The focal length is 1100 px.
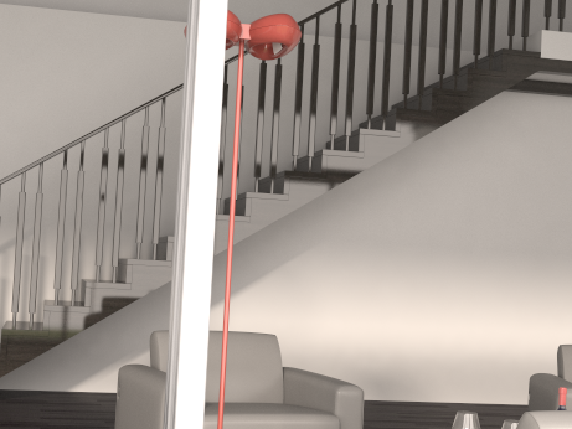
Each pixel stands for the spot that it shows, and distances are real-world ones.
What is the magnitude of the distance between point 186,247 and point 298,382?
10.8ft

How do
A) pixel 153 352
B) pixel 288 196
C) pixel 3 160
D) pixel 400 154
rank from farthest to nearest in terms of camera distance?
1. pixel 400 154
2. pixel 3 160
3. pixel 288 196
4. pixel 153 352

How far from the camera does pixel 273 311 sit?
8.98 metres

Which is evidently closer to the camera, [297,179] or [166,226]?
[297,179]

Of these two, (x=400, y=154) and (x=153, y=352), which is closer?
(x=153, y=352)

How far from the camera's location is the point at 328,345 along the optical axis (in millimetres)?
9062

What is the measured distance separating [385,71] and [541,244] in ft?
7.75

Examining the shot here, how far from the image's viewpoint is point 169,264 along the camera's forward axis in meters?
7.81

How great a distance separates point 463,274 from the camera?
9342mm

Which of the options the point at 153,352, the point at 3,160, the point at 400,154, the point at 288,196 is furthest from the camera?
the point at 400,154

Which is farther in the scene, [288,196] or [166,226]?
[166,226]

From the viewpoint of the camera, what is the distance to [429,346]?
30.4ft

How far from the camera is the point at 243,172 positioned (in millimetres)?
8971

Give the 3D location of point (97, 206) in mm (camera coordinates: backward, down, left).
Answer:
(-8709, -64, 1494)

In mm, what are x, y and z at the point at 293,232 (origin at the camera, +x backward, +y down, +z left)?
(-9038, 148, -61)

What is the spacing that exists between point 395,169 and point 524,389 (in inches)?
86.7

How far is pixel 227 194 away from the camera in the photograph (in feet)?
29.3

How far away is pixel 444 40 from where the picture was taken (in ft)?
27.3

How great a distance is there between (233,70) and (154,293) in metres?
1.93

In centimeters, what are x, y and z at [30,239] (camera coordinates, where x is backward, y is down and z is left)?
(-859, 20, 200)

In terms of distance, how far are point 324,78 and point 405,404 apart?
9.07 feet

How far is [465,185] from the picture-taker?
9.38 meters

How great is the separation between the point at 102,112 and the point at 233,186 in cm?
563
